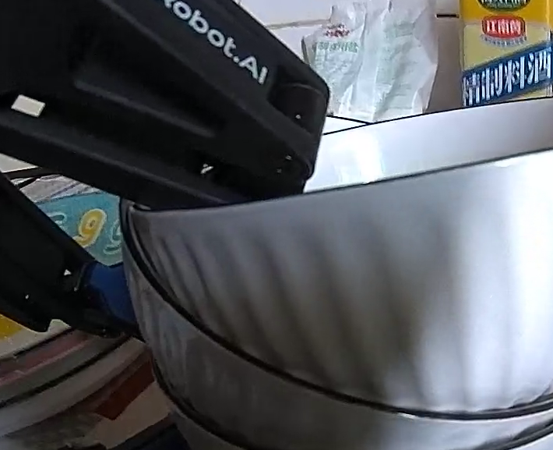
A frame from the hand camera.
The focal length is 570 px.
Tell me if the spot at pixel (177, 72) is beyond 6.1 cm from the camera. yes
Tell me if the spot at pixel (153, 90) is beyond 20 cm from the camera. no
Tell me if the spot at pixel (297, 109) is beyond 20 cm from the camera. no
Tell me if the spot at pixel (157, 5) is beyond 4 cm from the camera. yes
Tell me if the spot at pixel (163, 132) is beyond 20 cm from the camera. no
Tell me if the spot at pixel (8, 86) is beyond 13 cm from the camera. no
